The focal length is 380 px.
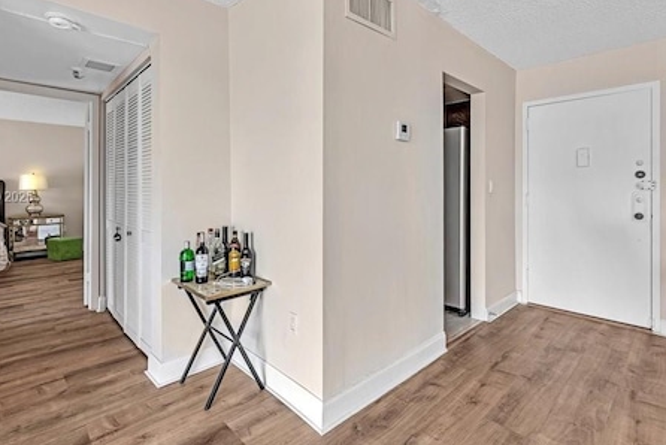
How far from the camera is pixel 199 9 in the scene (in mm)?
2363

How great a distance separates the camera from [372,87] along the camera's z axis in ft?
7.05

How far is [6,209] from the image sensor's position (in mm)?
6670

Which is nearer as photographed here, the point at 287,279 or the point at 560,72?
the point at 287,279

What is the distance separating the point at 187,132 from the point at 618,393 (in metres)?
3.09

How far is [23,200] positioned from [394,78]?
304 inches

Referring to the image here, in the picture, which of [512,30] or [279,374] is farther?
[512,30]

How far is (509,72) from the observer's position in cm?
383

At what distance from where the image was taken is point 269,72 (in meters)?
2.19

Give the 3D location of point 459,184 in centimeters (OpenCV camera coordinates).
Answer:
(117, -37, 354)

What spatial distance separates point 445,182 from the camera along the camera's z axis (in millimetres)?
3633

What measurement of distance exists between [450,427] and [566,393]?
0.87m

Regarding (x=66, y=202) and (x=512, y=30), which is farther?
(x=66, y=202)

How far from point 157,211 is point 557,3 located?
3.01 metres

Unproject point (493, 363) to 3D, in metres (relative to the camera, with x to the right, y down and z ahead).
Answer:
(1.12, 0.97, 2.74)

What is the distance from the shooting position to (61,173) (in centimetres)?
726

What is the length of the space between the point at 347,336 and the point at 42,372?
2.09 m

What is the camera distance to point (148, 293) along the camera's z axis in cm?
265

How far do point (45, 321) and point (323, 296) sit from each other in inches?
119

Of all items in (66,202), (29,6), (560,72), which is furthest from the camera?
(66,202)

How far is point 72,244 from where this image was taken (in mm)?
6226

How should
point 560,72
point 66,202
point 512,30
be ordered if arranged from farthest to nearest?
point 66,202
point 560,72
point 512,30

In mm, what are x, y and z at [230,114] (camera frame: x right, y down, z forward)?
(-709, -752, 2528)
